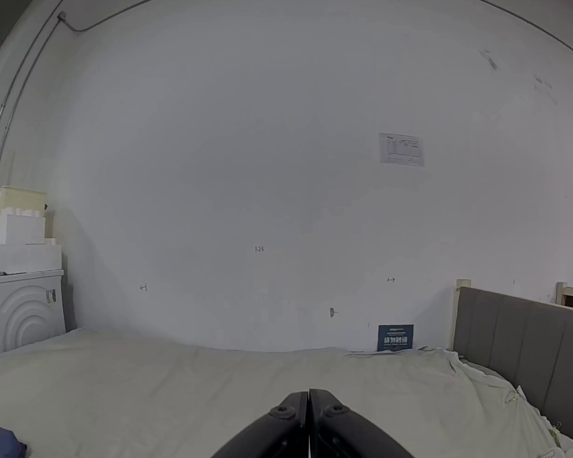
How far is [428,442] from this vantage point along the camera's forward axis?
1.256 ft

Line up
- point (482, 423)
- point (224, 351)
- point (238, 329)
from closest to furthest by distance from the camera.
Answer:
point (482, 423) < point (224, 351) < point (238, 329)

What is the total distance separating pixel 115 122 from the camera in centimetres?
141.2

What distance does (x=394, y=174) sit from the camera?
1186 mm

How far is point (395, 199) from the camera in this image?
1.172 m

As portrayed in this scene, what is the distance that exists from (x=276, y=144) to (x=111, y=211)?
1004 millimetres

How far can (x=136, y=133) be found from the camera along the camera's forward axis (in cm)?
137.4

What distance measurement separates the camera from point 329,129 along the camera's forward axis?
1.244 m

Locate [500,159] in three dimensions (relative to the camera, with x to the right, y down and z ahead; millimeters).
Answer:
(1165, -454, 1133)

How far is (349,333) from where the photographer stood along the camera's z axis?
111.9cm

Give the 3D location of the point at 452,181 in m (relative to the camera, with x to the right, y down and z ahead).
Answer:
(0.818, -0.273, 1.152)

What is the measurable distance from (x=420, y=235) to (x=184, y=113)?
1.384 m

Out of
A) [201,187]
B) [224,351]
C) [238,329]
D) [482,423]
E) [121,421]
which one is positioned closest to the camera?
[482,423]

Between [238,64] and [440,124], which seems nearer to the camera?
[440,124]

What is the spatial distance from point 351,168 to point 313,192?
8.53 inches

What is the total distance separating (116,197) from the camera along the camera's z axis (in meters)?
1.343

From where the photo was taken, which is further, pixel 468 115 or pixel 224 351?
pixel 468 115

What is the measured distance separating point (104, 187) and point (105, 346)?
0.921 m

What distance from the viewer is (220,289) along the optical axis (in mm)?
1209

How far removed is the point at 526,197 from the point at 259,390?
1663 millimetres

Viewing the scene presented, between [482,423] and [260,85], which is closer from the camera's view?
[482,423]

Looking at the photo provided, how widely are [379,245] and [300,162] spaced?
536 mm

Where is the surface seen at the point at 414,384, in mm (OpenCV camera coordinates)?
(406, 484, 666)
